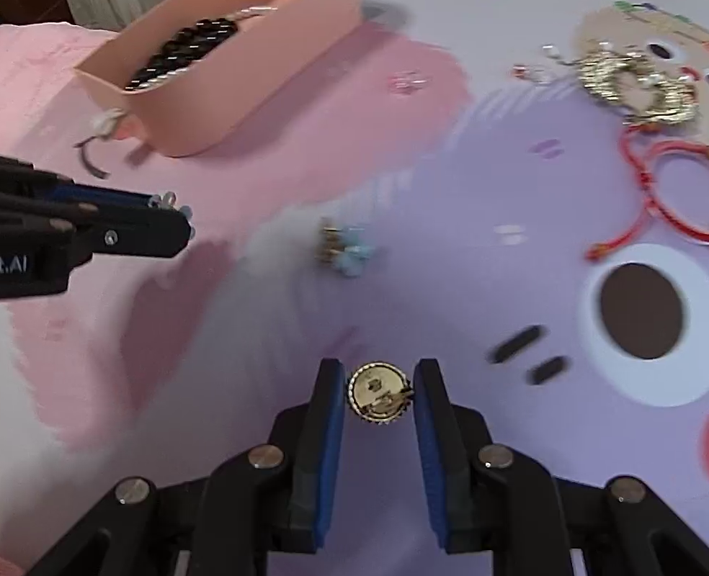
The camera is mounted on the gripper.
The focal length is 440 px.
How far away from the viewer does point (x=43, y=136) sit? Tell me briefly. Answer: It's about 29.0cm away.
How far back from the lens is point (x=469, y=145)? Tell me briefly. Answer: That's 19.2cm.
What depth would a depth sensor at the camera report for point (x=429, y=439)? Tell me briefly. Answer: 9.1cm.
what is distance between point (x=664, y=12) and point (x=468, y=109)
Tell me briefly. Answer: My estimate is 21.7cm.
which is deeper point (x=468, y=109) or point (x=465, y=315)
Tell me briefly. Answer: Point (x=468, y=109) is deeper.
